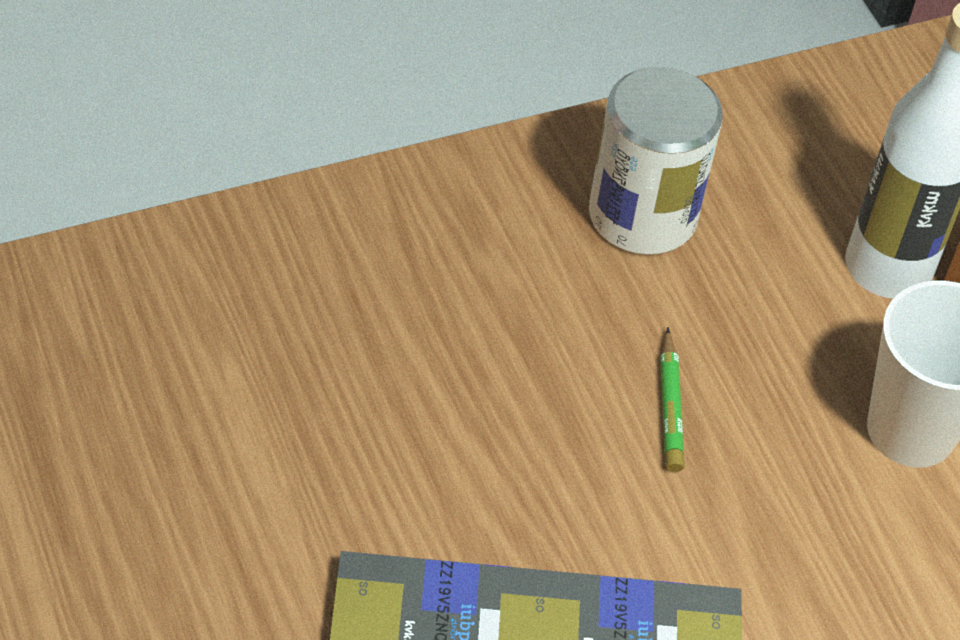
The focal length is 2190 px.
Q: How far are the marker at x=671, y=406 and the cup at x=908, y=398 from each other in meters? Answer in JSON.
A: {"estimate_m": 0.15}
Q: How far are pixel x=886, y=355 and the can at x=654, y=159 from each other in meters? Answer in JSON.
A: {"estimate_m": 0.19}
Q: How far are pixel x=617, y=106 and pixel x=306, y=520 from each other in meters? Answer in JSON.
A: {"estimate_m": 0.33}
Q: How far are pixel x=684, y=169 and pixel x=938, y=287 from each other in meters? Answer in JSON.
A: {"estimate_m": 0.18}
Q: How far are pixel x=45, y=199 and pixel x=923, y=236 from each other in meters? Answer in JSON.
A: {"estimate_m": 1.44}
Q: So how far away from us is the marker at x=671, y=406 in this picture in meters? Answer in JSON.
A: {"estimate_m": 1.37}
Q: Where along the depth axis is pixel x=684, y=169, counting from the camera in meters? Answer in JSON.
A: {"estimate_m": 1.39}
